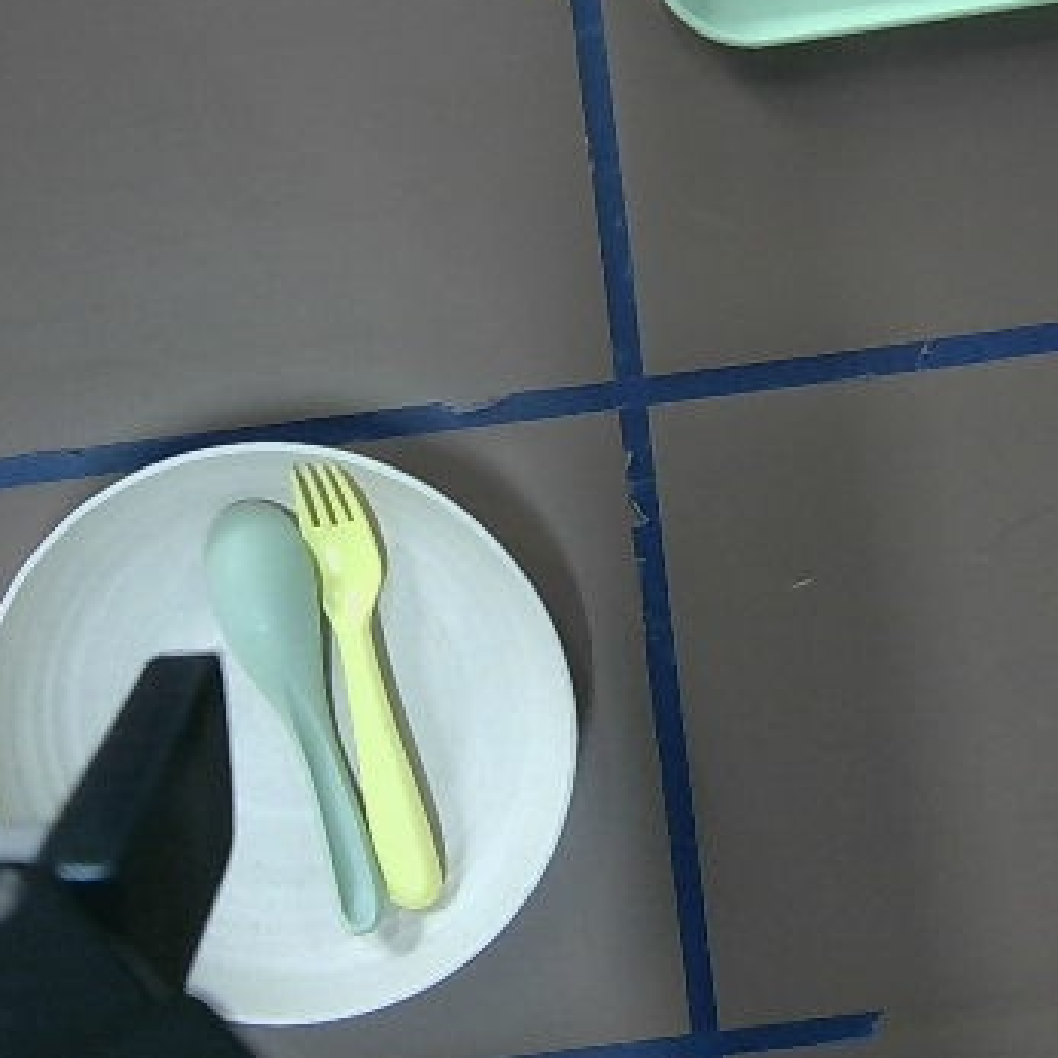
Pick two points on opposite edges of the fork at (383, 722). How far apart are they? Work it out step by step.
Real span: about 15.5 cm
Edges: (323, 464), (426, 906)
Span in pixels = sqrt((426 - 323)^2 + (906 - 464)^2) = 454 px
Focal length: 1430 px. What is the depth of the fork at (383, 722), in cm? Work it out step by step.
Distance = focal length * real span / span in pixels = 1430 * 15.5 / 454 = 48.8 cm
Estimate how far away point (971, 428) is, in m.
0.484
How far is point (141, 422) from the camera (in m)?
0.483
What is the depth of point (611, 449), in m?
0.485
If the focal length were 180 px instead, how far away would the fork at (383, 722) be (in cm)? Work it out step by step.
Distance = focal length * real span / span in pixels = 180 * 15.5 / 454 = 6.1 cm
